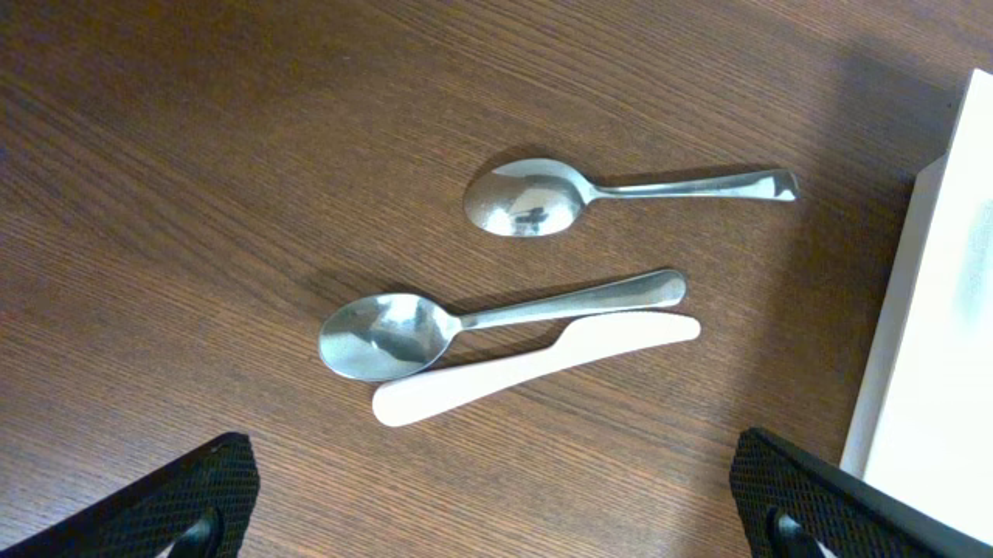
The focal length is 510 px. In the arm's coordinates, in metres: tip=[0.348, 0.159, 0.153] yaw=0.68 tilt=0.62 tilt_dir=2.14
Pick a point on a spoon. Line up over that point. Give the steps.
Spoon: pixel (532, 194)
Spot straight below the gripper: (470, 398)
Offset right in the image: about 0.031 m
Offset up in the image: about 0.107 m
Image right, in the arm's axes = (cos(yaw), sin(yaw)) = (cos(0.68), sin(0.68)) = (0.778, 0.629)
Image up, in the arm's axes = (-sin(yaw), cos(yaw)) = (-0.629, 0.778)
Move = offset right * image right + offset up * image up = 0.031 * (0.778, 0.629) + 0.107 * (-0.629, 0.778) = (-0.043, 0.103) m
Target = tip + move = (0.348, 0.159) + (-0.043, 0.103) = (0.305, 0.262) m
Distance to move = sqrt((-0.043)^2 + 0.103^2) = 0.112 m
Lined up to begin with (within 0.02 m)? 0.112 >= 0.02, so no
